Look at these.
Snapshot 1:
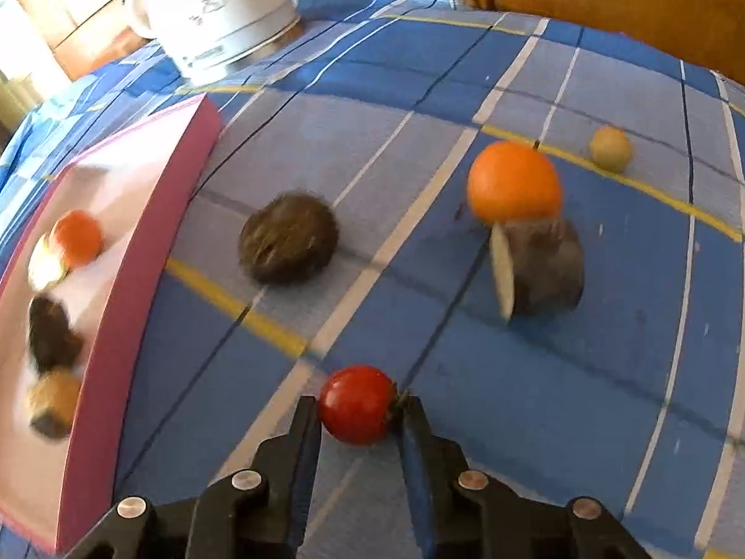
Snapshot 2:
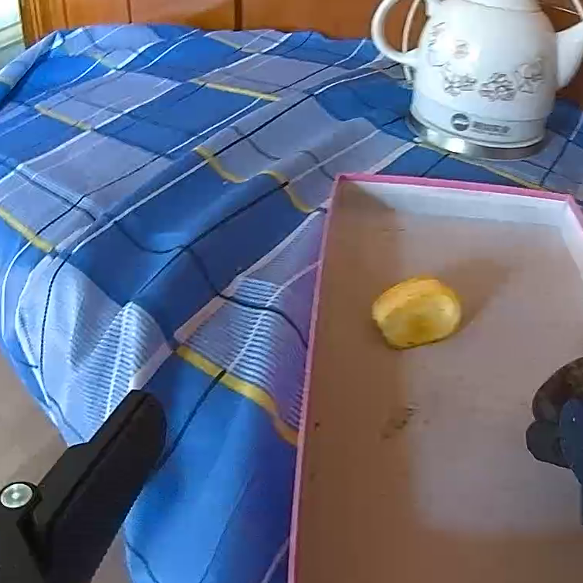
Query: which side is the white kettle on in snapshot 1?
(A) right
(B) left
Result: B
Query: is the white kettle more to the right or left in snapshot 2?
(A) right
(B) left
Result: A
